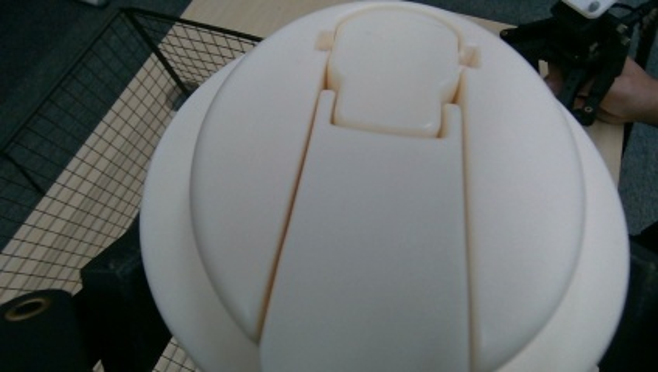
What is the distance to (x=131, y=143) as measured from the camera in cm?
42.1

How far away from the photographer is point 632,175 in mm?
972

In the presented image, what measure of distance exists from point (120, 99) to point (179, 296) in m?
0.483

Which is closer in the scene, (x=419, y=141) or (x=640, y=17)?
(x=419, y=141)

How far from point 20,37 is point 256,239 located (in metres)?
2.028

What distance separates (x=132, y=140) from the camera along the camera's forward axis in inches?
16.66

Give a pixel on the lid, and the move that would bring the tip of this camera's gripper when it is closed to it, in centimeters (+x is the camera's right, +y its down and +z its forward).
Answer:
(388, 192), offset (0.1, -0.6, -5.6)

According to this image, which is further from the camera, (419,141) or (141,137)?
(141,137)

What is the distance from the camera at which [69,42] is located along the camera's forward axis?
55.95 inches

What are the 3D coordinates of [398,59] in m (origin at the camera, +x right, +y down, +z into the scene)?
(0.015, -0.027, 0.072)

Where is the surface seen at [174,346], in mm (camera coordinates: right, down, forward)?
(-151, 157, 327)

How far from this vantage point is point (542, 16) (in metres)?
1.297

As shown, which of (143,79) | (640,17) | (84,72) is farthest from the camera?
(84,72)

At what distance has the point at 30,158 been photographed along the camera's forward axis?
1.200m

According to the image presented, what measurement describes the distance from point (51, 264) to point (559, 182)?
0.472m

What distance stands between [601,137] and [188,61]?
1.711 ft

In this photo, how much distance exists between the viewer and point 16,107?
1305mm

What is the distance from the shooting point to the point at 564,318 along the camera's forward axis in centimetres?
5.7
